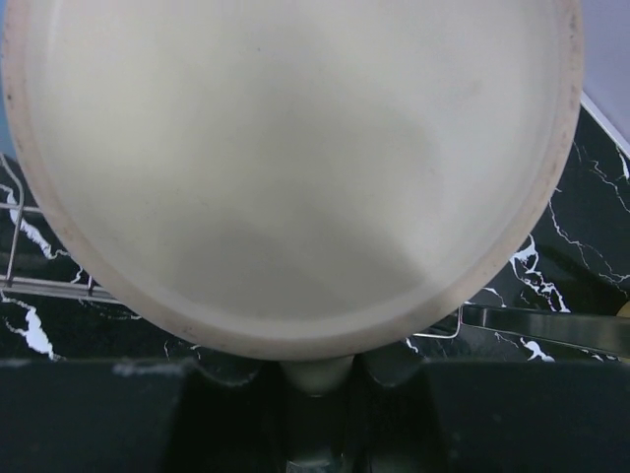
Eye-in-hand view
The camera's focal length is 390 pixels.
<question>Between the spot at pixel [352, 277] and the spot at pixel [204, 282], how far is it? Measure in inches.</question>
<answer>around 1.1 inches</answer>
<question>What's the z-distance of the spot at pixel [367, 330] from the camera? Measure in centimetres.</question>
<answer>around 7.3 centimetres</answer>
